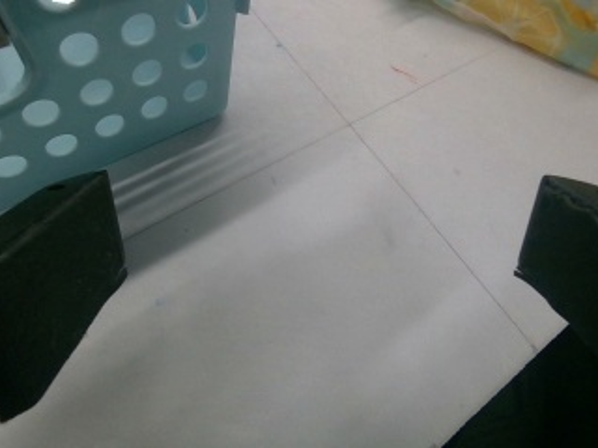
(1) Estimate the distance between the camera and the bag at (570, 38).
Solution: Depth: 198 mm.
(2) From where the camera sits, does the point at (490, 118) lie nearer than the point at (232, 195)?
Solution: Nope.
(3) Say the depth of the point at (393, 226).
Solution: I'd say 151 mm.
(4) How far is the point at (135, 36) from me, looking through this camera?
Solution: 101 mm, roughly.
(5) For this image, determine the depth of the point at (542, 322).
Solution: Somewhere near 144 mm.
